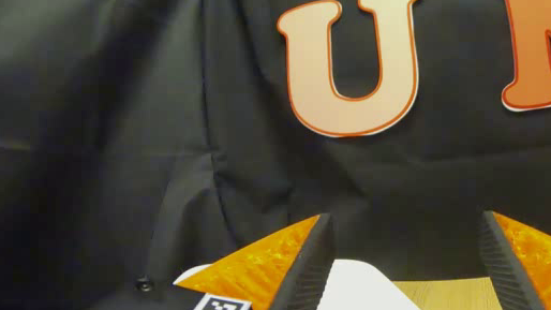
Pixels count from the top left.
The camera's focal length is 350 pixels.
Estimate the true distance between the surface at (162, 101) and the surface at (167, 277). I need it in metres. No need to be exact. 0.40 m
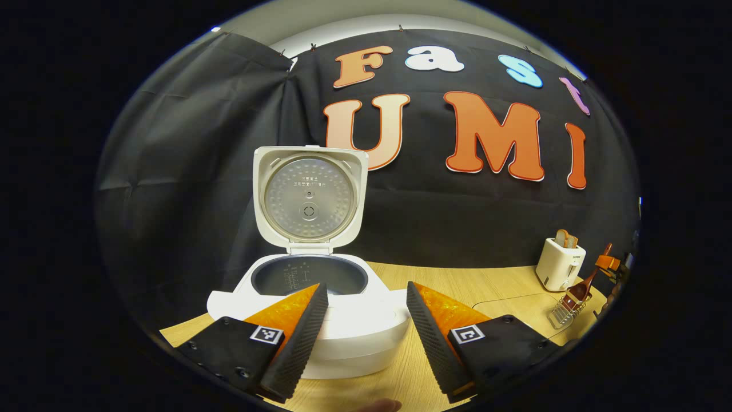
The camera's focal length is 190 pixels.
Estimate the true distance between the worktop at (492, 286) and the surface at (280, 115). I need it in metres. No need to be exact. 1.20 m
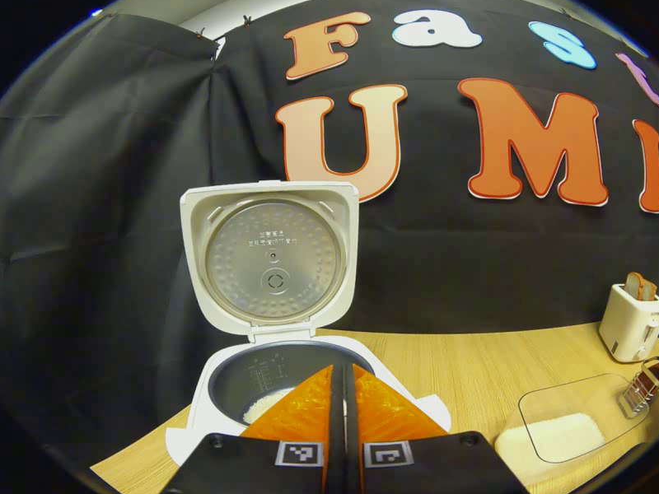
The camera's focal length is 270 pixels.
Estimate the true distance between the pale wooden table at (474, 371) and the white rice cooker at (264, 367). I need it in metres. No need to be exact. 0.44 m
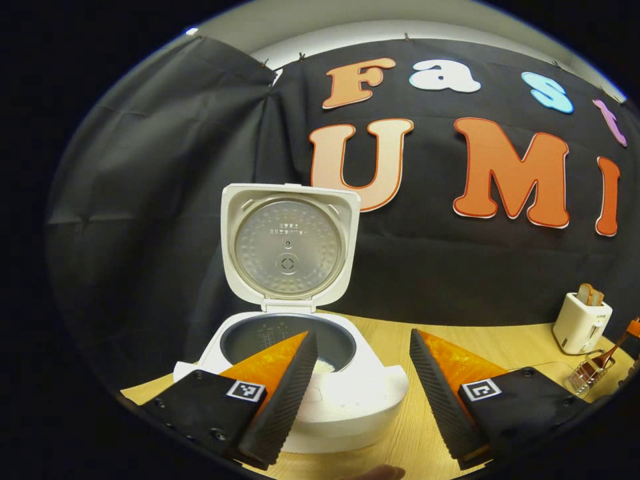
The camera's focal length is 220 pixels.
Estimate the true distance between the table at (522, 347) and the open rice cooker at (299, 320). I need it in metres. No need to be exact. 0.62 m
